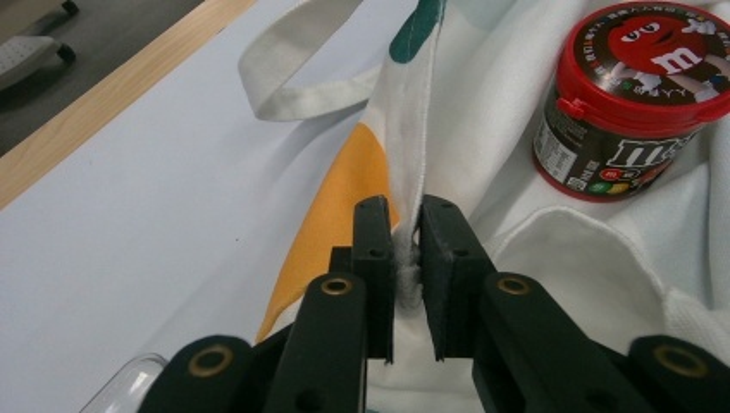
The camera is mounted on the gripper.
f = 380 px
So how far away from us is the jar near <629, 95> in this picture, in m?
0.142 m
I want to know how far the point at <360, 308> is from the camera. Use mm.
66 mm
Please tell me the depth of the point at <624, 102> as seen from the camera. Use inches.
5.6 in
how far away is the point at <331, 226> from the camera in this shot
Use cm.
13.5 cm
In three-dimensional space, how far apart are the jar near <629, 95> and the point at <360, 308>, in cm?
14.1 cm
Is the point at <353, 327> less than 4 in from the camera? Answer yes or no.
yes
